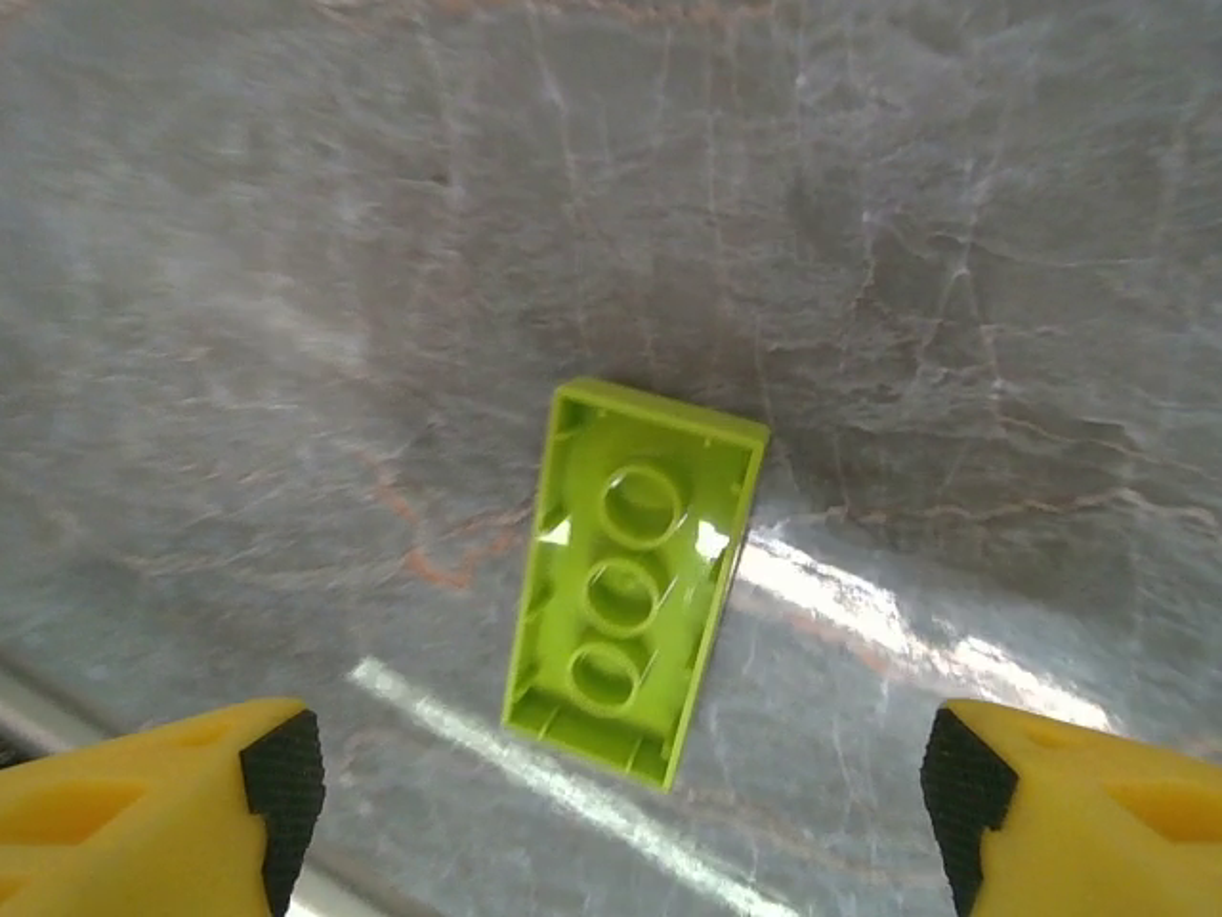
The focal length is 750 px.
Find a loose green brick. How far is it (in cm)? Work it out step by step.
Position in the image: (629, 579)
Endpoints: (527, 561), (723, 606)
Size in the image = √((723 − 527)² + (606 − 561)²) = 201 px
True size ≈ 3.3 cm
Distance = focal length × true size / size in the image = 750 × 3.3 / 201 = 12.3 cm
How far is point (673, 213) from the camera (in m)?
0.112
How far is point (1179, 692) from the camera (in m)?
0.108
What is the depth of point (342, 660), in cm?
16.0
